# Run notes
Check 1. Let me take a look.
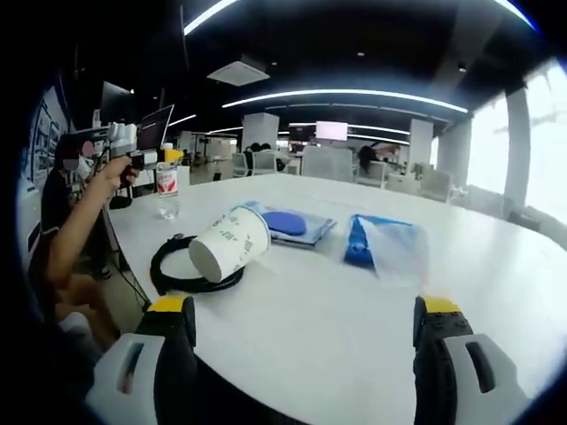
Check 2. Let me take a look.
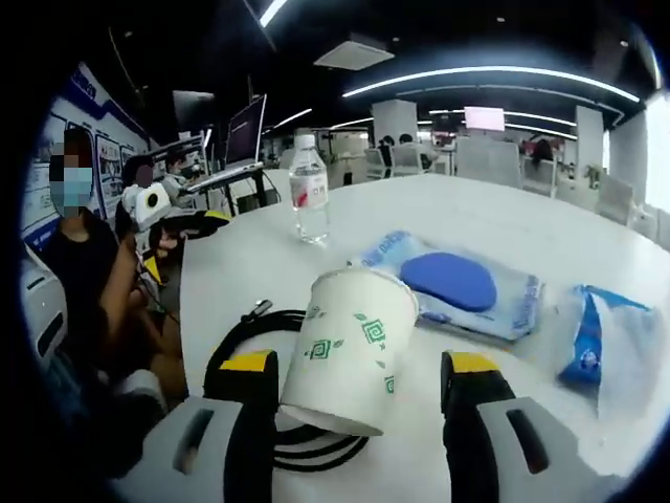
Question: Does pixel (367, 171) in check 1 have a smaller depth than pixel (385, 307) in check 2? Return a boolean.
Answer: false

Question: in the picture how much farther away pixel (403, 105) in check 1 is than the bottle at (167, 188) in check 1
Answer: 3567 mm

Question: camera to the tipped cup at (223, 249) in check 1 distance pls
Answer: 175 mm

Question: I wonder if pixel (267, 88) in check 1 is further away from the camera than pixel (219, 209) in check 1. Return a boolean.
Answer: true

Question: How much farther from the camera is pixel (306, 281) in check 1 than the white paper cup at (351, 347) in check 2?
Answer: 132 mm

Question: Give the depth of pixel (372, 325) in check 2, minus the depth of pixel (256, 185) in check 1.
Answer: -728 mm

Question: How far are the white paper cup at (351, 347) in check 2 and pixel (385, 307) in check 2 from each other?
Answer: 29 mm

